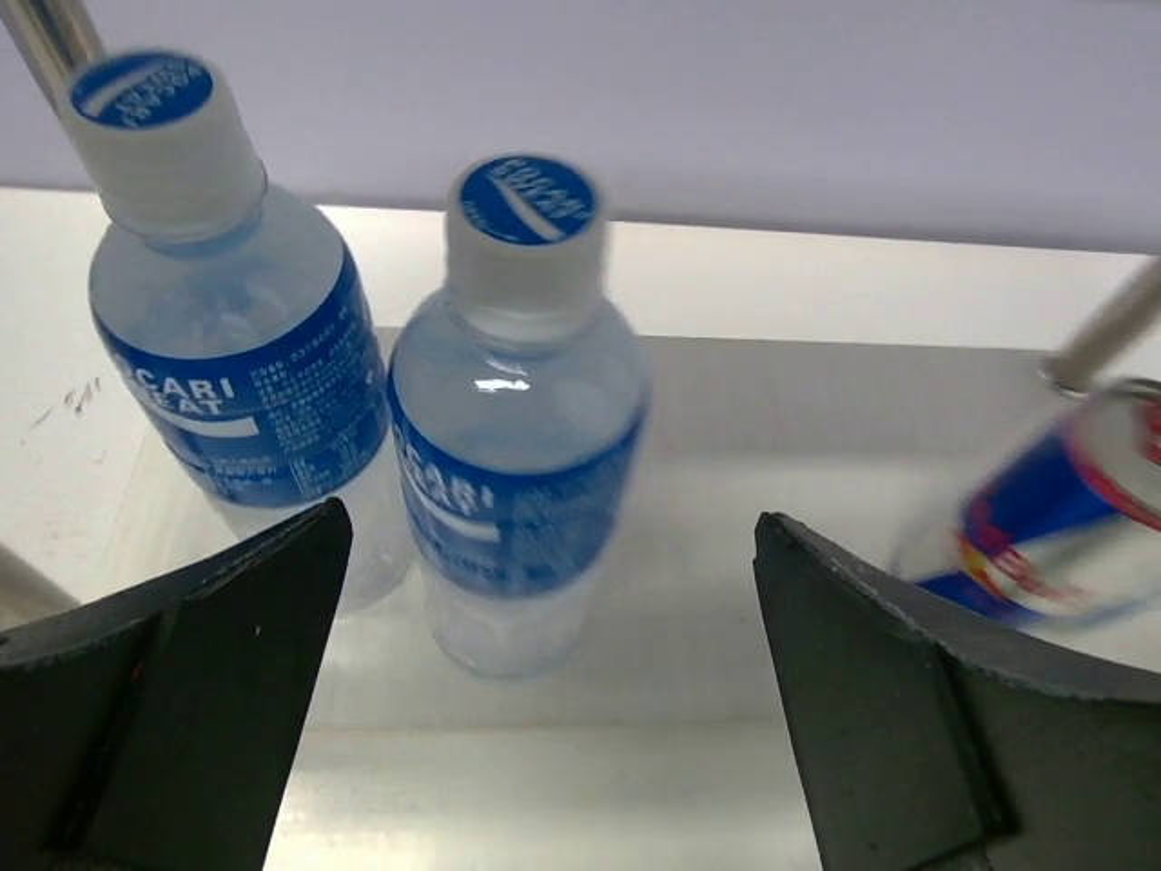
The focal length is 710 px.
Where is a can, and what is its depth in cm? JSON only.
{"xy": [1054, 543], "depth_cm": 22.5}
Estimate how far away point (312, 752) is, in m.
0.27
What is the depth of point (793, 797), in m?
0.28
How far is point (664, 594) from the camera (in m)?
0.31
